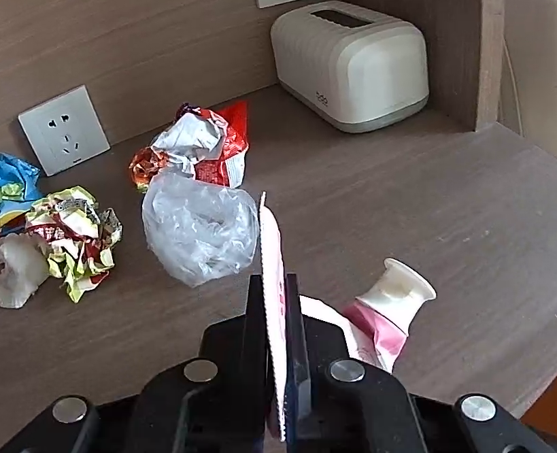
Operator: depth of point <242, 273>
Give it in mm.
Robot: Approximately 289 millimeters.
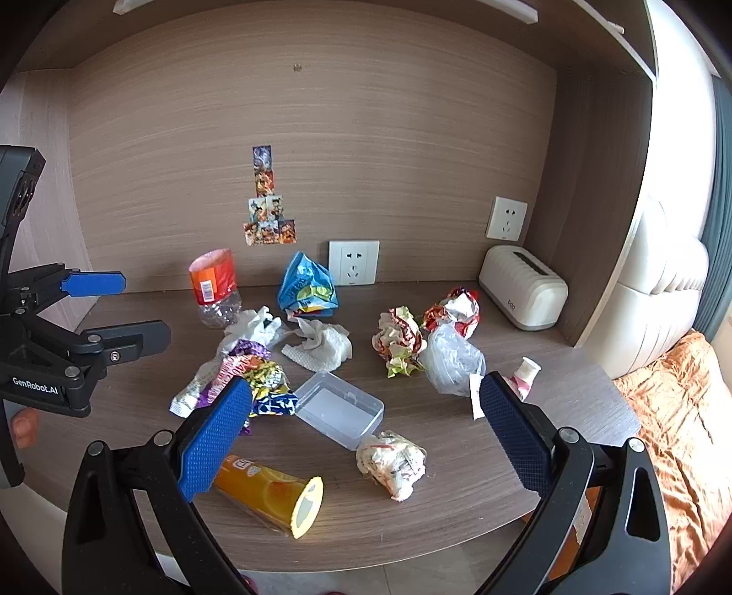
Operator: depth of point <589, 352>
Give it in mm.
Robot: Approximately 394 millimeters.
